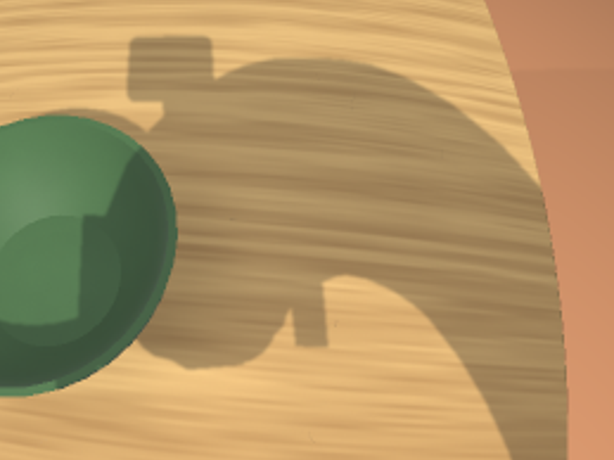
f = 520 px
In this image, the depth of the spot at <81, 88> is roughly 239 millimetres.
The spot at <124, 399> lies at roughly 176 millimetres from the camera.
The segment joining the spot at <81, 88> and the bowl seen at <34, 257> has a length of 95 millimetres.
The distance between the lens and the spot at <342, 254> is 214 millimetres.
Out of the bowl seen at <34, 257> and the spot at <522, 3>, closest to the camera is the bowl seen at <34, 257>.
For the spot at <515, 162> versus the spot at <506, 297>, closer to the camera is the spot at <506, 297>.
